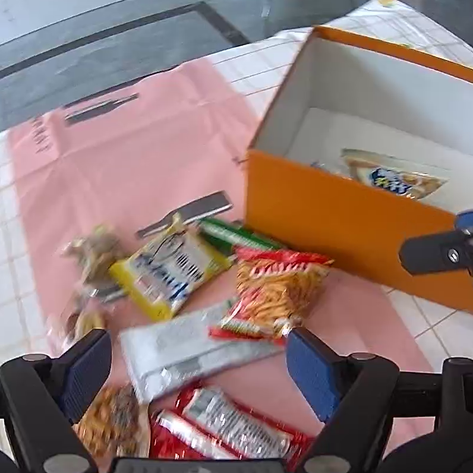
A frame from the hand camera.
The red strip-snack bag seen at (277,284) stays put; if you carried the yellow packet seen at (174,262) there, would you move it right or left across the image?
right
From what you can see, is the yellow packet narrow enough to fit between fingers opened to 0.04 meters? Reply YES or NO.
NO
